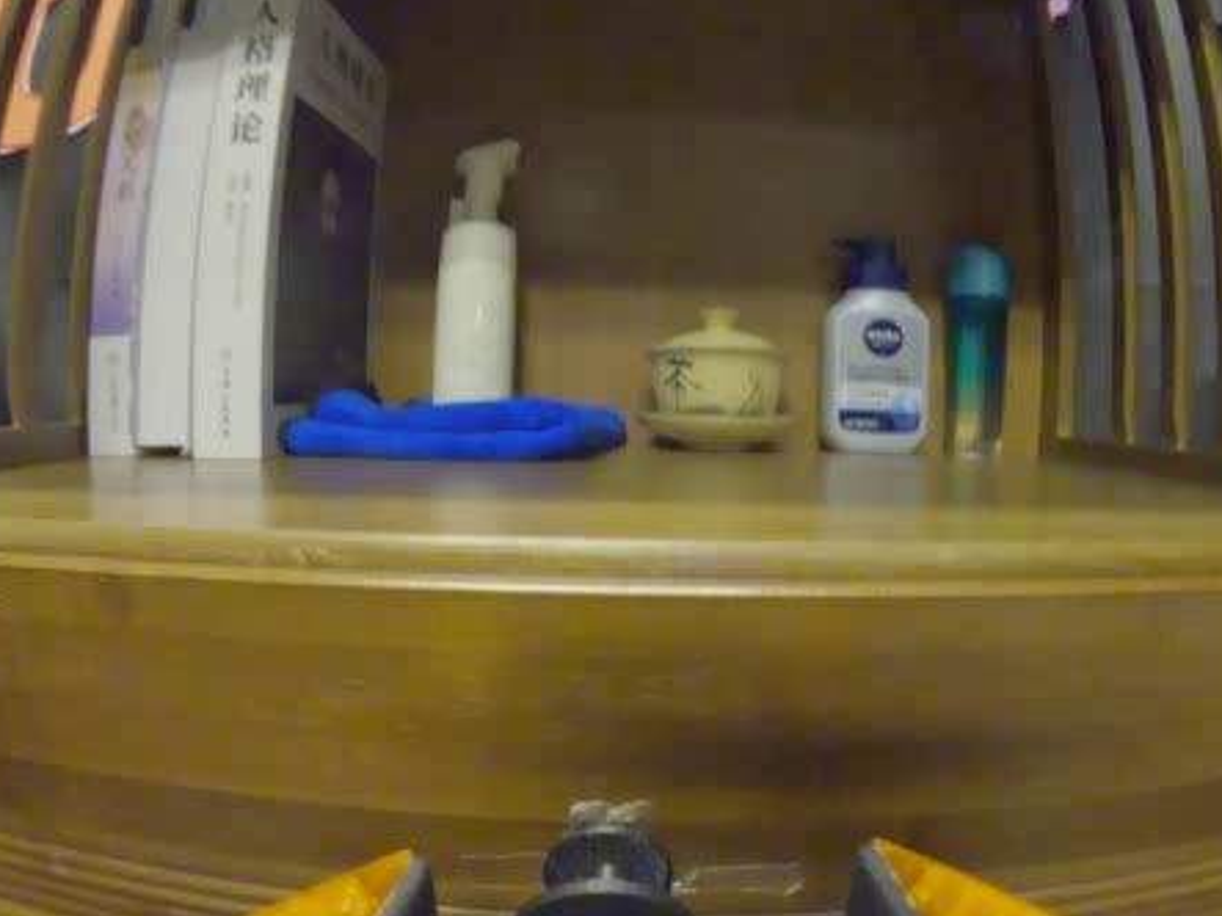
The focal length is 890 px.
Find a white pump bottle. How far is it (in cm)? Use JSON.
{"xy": [475, 282], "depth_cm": 47.4}
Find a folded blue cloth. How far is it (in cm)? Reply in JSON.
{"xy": [456, 426], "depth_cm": 38.5}
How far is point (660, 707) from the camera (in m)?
0.18
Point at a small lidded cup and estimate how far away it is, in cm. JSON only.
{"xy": [718, 371], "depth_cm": 45.4}
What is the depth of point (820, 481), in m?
0.33
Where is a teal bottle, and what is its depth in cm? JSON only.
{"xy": [980, 343], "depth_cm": 51.8}
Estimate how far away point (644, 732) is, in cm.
17.9
